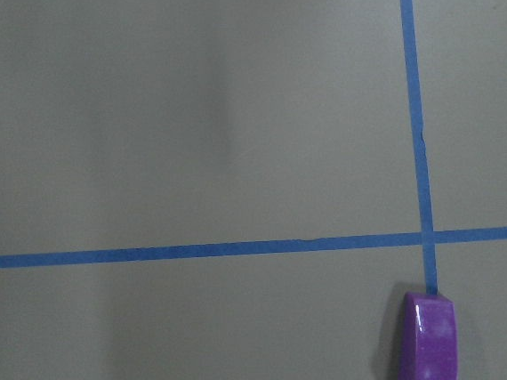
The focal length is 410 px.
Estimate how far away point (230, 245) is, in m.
0.33
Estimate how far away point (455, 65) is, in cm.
34.4
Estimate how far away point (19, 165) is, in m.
0.34
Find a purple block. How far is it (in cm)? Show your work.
Location: (429, 357)
Edges: (403, 336), (456, 339)
Span in the image = √((456 − 403)² + (339 − 336)²) = 53 px
Actual span ≈ 3.8 cm
Depth = focal length × actual span ÷ span in the image = 410 × 3.8 ÷ 53 = 29.4 cm
